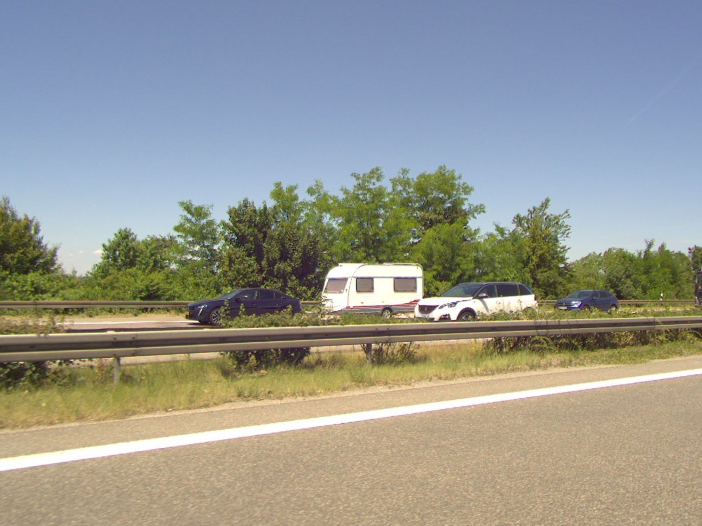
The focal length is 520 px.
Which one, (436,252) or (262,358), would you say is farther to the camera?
(436,252)

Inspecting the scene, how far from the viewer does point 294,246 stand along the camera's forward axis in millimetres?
32515

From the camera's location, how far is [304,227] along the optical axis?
36392 millimetres

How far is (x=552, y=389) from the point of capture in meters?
7.20

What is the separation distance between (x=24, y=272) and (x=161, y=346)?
72.4 feet

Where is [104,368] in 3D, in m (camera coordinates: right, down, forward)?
(-3.60, 1.47, 7.42)

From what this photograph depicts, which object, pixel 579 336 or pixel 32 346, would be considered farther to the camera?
pixel 579 336

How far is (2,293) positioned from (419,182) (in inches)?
1299

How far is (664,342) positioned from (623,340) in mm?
814

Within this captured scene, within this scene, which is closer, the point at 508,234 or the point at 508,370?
the point at 508,370

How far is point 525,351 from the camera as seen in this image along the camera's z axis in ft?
33.8

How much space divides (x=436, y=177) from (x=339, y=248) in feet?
50.1

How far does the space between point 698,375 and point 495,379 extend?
366 centimetres

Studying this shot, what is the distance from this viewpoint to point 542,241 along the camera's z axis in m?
45.4

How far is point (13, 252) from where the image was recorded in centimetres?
2500

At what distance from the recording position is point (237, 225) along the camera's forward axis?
33.3m

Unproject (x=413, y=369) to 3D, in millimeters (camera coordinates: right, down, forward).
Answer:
(963, 1604, 8214)

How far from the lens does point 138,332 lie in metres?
6.46

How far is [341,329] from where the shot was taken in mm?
8251

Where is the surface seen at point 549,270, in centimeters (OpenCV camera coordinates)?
(1724, 62, 4688)

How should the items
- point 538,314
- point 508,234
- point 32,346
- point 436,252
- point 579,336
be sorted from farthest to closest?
1. point 508,234
2. point 436,252
3. point 579,336
4. point 538,314
5. point 32,346

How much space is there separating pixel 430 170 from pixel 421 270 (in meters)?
25.3

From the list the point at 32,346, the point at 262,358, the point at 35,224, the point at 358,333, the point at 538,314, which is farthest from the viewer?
the point at 35,224
